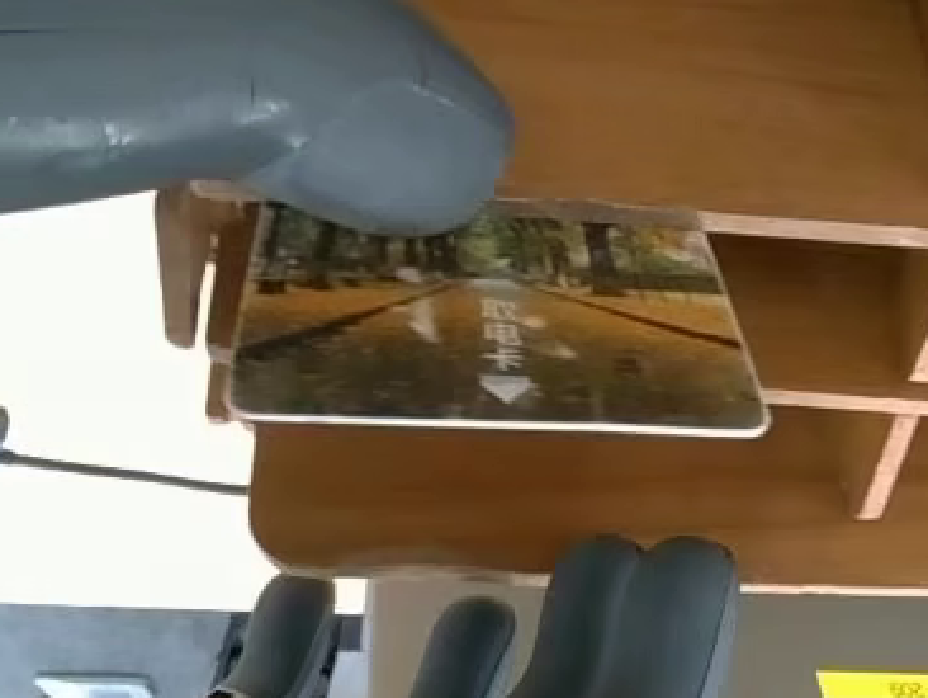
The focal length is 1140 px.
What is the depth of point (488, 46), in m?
0.15
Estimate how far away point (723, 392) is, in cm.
11.9
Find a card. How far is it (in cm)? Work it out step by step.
Position in the image: (543, 323)
Edges: (242, 310), (736, 327)
Size in pixels = sqrt((736 - 242)^2 + (327 - 310)^2) = 494 px
Actual size: about 5.5 cm
Depth = focal length * actual size / size in pixels = 1140 * 5.5 / 494 = 12.7 cm
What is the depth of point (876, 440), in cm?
17.3
